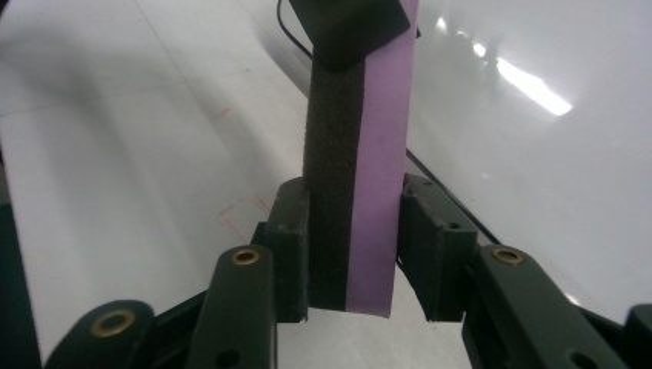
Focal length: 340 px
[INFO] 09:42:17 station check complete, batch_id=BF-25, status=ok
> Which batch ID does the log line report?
BF-25
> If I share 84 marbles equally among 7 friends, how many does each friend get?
Each friend gets 12 marbles.
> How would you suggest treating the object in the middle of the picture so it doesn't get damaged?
Squeeze it gently by its sides, since it looks soft enough to be dented by too much force.
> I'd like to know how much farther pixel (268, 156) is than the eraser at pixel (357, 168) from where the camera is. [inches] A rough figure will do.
5
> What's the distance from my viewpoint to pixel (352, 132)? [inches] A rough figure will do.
4
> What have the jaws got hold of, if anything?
A black and purple block
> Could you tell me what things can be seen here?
I can see dark gripper jaws, a black and purple block, a black object at the top, a dark cable, and pale surfaces, one of them glossy.
